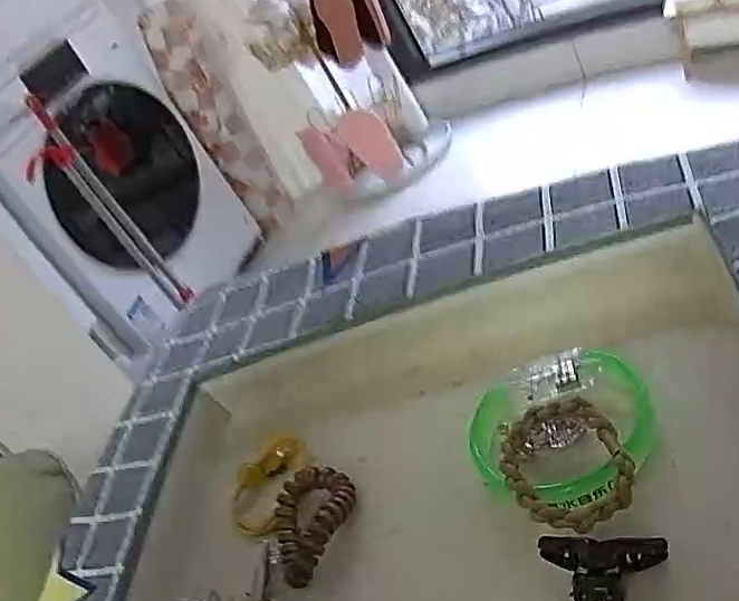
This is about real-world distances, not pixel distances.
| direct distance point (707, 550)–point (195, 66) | 1.8 m. |
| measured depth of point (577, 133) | 1.6 m. |
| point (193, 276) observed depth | 1.8 m. |
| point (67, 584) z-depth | 0.4 m. |
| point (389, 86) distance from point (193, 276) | 0.8 m. |
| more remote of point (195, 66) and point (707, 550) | Point (195, 66). |
